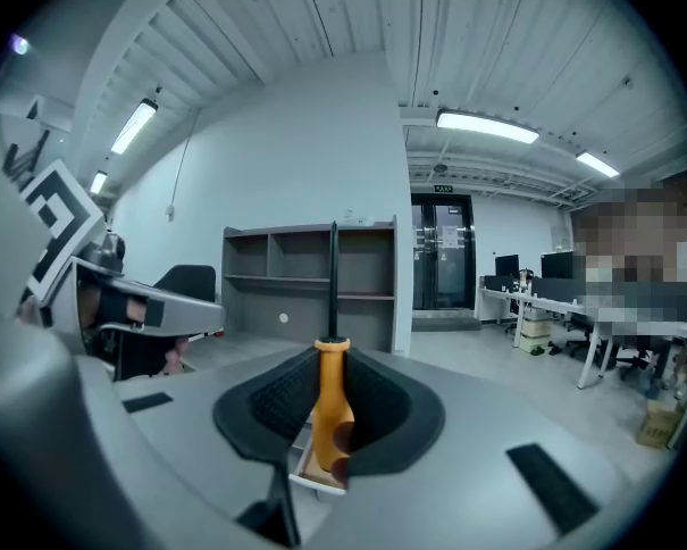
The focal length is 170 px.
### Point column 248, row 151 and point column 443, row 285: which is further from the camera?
Point column 443, row 285 is farther.

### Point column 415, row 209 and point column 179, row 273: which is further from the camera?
Point column 415, row 209 is farther.

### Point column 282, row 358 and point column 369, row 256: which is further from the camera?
Point column 369, row 256 is farther.

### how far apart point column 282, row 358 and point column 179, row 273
Roughly 36.6 inches.

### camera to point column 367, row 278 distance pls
The camera is 31.2 inches from point column 367, row 278.

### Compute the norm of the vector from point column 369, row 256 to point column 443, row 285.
Close to 121.9 inches.

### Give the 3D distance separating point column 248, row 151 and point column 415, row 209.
My estimate is 126.8 inches.

